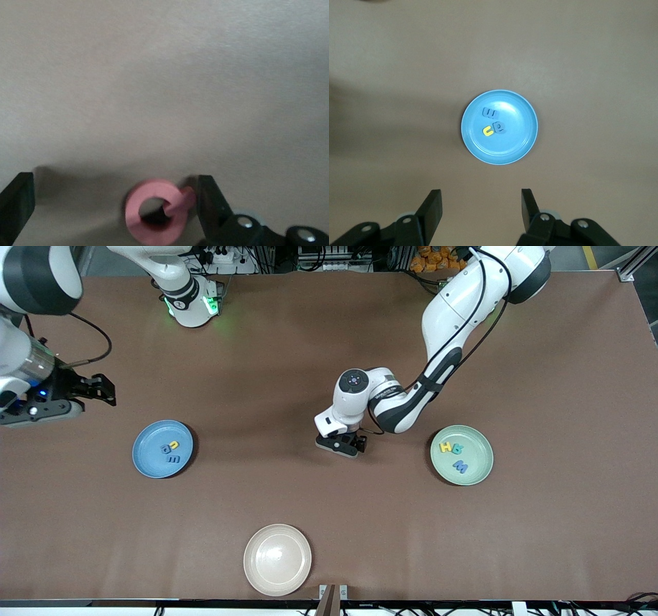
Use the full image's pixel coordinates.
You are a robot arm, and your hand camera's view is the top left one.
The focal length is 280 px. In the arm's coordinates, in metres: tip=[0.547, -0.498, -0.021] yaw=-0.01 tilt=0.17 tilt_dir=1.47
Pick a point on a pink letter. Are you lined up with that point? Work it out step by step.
Pink letter: pixel (154, 221)
Where the gripper would land: (116, 188)
Gap right in the image ≈ 0.021 m
Gap up in the image ≈ -0.014 m
Image right, in the arm's axes = (cos(yaw), sin(yaw)) = (cos(-0.01), sin(-0.01)) = (1.000, -0.010)
Image up, in the arm's axes = (-sin(yaw), cos(yaw)) = (0.010, 1.000)
Move = gap right * image right + gap up * image up = 0.021 * (1.000, -0.010) + (-0.014) * (0.010, 1.000) = (0.021, -0.014) m
New position = tip + move = (0.547, -0.498) + (0.021, -0.014) = (0.568, -0.512) m
Length of the move = sqrt(0.021^2 + (-0.014)^2) = 0.025 m
Lined up (within 0.02 m)? 0.025 >= 0.02, so no
